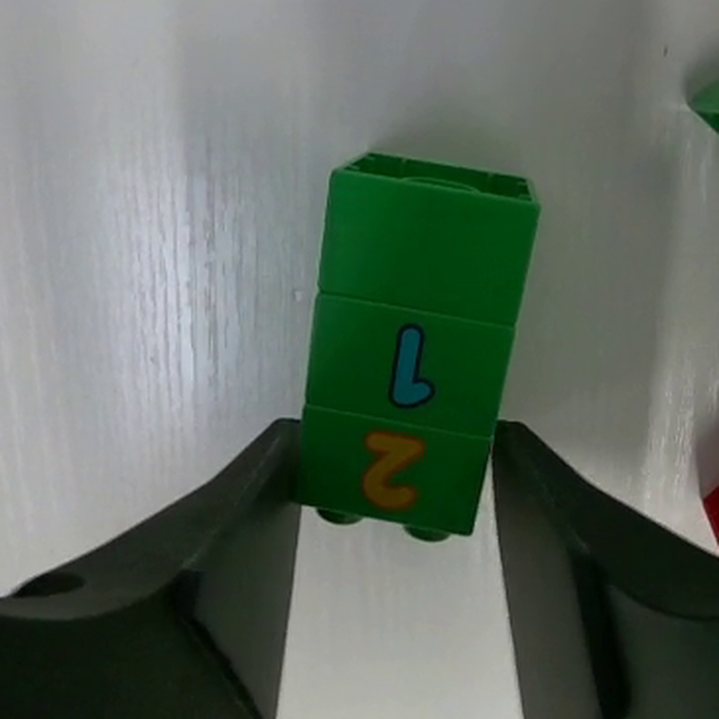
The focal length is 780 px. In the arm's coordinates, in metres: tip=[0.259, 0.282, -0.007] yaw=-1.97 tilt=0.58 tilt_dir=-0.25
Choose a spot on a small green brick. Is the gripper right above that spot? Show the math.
Small green brick: pixel (359, 371)
Where the gripper would land: (395, 439)
Offset right in the image ≈ -0.004 m
Offset up in the image ≈ 0.021 m
Image right, in the arm's axes = (cos(yaw), sin(yaw)) = (cos(-1.97), sin(-1.97)) = (-0.389, -0.921)
Image up, in the arm's axes = (-sin(yaw), cos(yaw)) = (0.921, -0.389)
Move = offset right × image right + offset up × image up = -0.004 × (-0.389, -0.921) + 0.021 × (0.921, -0.389) = (0.021, -0.004) m
New position = tip + move = (0.259, 0.282) + (0.021, -0.004) = (0.280, 0.278) m
Length of the move = √(0.021² + (-0.004)²) = 0.021 m
Lined up (within 0.02 m)? 0.021 ≥ 0.02, so no
